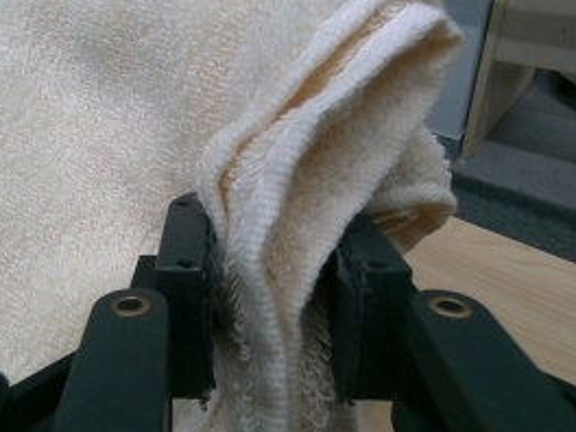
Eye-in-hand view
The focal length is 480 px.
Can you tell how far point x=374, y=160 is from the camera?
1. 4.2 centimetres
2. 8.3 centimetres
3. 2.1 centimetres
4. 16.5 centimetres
2.

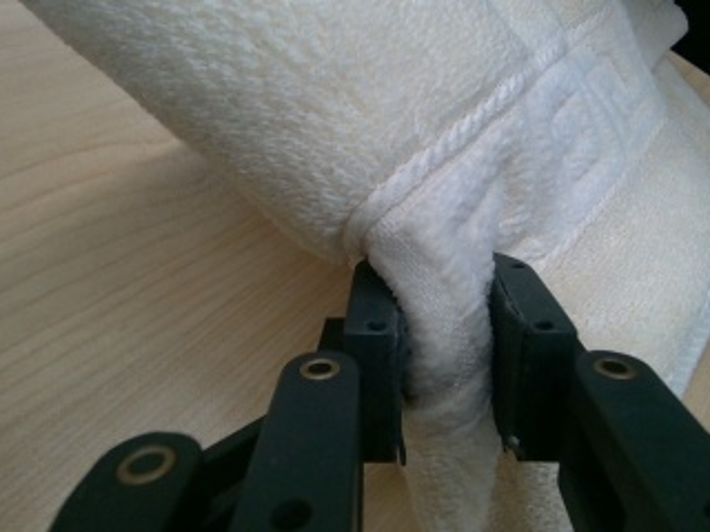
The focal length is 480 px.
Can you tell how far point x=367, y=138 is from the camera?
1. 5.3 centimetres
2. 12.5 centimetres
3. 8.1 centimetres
3.

